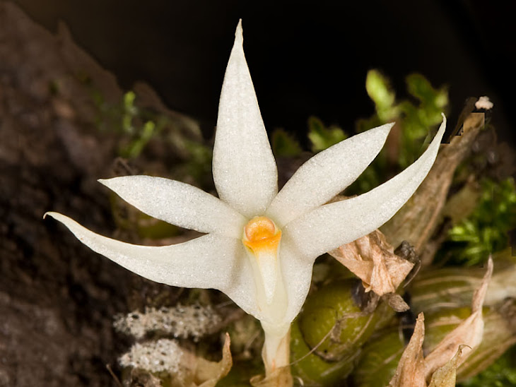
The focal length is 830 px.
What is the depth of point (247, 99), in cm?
6.1
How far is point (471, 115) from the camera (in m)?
0.071
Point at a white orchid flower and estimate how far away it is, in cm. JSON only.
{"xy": [259, 215], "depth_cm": 6.4}
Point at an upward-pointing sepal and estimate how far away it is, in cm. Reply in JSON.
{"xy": [242, 142], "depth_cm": 6.2}
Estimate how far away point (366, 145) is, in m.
0.062
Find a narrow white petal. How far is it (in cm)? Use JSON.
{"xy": [181, 261], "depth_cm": 6.1}
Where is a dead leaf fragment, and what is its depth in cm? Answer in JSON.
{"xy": [461, 332], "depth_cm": 6.7}
